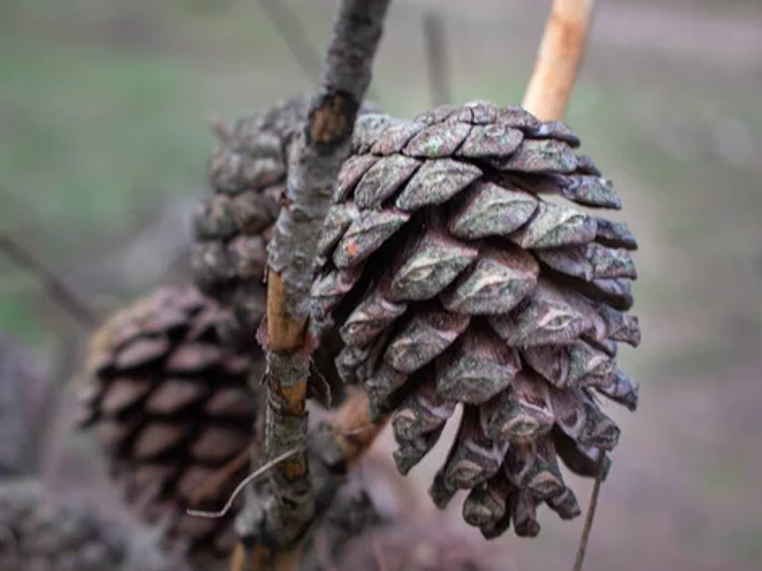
Do you know how wide the pine cone at 481,303 is? Tell me briefly. Just about 8.5 centimeters.
Is the pine cone at 481,303 nearer the camera than the thin twig at 39,274, or is it the reverse? Answer in a sentence. The pine cone is closer.
